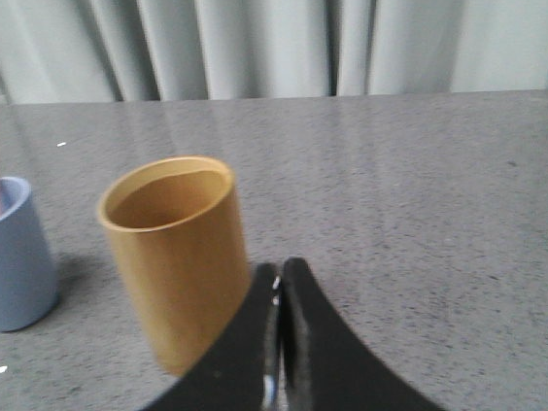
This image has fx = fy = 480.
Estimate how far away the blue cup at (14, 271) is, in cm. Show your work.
Real size ≈ 12.0 cm
Edge pixels: (14, 177), (14, 330)
Size in pixels = 330 - 177 = 153 px
Distance from the camera = focal length · real size / size in pixels = 480 · 12.0 / 153 = 37.6 cm
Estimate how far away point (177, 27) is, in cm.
72.1
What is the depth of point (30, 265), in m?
0.36
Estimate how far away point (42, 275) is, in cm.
37.7
